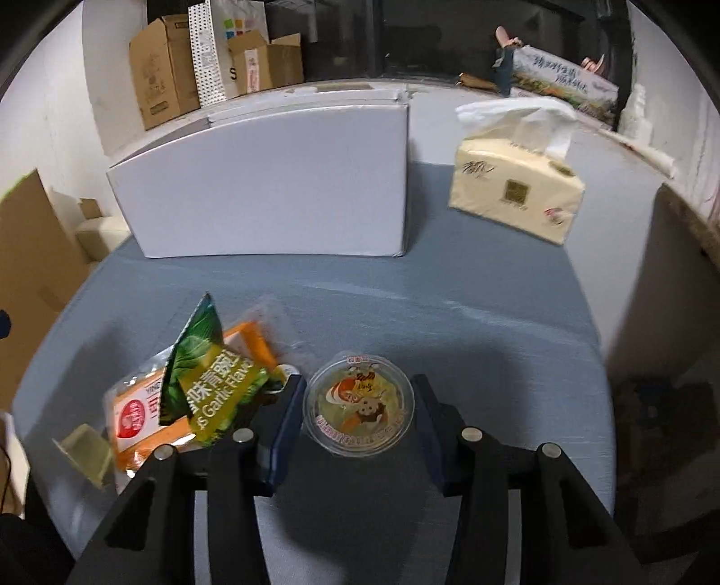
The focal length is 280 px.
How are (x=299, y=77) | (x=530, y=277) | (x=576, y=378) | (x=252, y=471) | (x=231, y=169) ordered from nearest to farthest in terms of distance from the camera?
(x=252, y=471)
(x=576, y=378)
(x=231, y=169)
(x=530, y=277)
(x=299, y=77)

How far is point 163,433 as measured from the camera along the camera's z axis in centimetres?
11.5

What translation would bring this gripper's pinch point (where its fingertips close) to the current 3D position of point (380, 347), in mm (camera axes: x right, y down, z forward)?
(14, -14, 36)

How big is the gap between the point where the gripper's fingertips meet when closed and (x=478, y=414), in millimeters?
69

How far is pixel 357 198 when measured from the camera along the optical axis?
0.598 feet

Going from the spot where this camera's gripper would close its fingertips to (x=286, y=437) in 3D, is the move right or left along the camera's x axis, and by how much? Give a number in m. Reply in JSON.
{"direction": "left", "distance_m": 0.023}

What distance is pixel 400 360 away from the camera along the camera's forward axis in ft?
0.52

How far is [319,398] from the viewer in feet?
0.36

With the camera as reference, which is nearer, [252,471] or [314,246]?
[252,471]

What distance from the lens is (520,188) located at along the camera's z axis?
8.32 inches

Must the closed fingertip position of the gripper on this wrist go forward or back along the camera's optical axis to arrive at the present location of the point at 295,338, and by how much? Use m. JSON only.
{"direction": "forward", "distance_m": 0.044}

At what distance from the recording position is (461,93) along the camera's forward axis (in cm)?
27.6

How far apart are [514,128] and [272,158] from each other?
9.00 inches

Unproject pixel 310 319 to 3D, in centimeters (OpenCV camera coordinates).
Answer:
(-2.9, 0.5, 18.2)

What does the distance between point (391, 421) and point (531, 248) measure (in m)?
0.23

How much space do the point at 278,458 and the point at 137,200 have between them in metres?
0.27

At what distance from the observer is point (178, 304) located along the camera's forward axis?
19.9 centimetres

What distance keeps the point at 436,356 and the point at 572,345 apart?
0.358 feet

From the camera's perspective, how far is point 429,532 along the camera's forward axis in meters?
0.10

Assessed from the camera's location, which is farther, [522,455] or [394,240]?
[394,240]

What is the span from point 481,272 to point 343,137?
14.5cm

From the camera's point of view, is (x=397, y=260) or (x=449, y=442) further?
(x=397, y=260)

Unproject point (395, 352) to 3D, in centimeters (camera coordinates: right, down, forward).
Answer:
(2.5, 2.5, 16.3)

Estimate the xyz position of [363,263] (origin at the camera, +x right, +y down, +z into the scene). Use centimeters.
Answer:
(0.7, -3.7, 21.6)

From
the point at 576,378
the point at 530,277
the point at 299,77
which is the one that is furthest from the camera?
the point at 299,77

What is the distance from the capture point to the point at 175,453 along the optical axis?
62 millimetres

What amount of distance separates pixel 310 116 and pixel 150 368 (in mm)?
203
